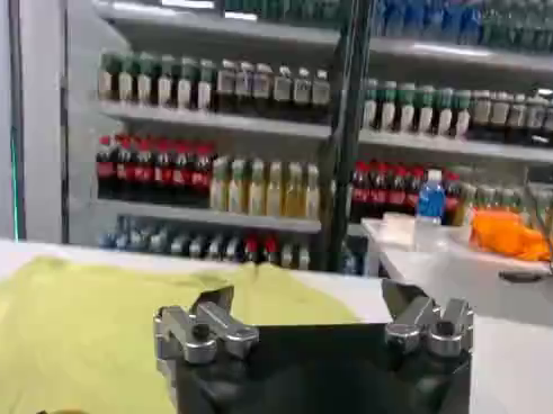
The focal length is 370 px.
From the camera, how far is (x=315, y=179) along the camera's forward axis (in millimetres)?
1413

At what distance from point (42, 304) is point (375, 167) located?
1183 millimetres

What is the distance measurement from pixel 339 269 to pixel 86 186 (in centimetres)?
102.2

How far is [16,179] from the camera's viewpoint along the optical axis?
2.066m

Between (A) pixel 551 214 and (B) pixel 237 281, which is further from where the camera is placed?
(A) pixel 551 214

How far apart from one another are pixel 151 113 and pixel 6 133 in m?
1.175

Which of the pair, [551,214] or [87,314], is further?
[551,214]

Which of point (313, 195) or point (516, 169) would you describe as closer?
point (313, 195)

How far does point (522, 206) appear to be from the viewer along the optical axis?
55.89 inches

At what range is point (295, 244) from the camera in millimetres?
1533

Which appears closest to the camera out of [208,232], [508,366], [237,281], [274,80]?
[508,366]

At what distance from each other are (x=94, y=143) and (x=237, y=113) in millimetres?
574

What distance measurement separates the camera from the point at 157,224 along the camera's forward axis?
4.989 ft

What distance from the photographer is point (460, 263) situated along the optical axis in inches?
33.13

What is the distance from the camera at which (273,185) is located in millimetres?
1426

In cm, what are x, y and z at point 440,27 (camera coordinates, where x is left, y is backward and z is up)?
(-62.3, -137.3, 67.9)

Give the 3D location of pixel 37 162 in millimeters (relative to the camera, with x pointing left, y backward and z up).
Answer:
(1263, -2059, 235)

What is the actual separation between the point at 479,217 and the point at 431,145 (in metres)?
0.444

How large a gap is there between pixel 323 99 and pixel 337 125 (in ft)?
0.641

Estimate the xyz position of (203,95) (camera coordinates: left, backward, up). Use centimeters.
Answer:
(26.7, -140.2, 41.2)

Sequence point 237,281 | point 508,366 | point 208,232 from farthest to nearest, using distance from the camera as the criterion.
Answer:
1. point 208,232
2. point 237,281
3. point 508,366

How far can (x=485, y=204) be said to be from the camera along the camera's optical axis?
141.8cm

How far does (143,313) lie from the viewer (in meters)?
0.468
